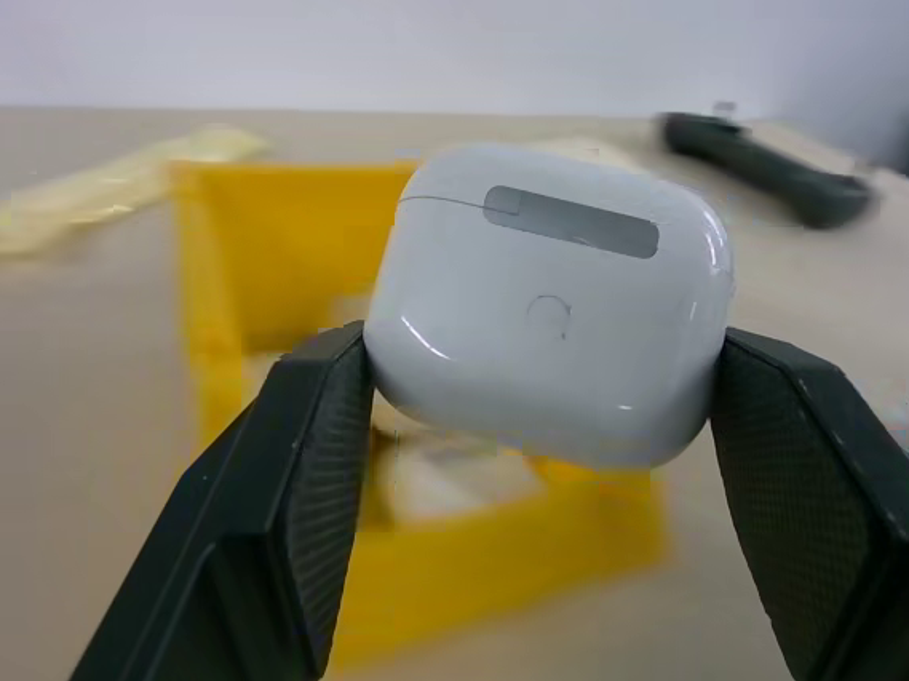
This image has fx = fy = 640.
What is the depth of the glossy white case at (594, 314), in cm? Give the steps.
Physical size ≈ 5.1 cm
Opposite edges: (383, 266), (721, 344)
Apparent size = √((721 − 383)² + (344 − 266)²) = 347 px
Depth = focal length × physical size / apparent size = 640 × 5.1 / 347 = 9.4 cm
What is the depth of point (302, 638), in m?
0.065
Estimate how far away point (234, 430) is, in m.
0.069
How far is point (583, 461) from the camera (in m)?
0.090
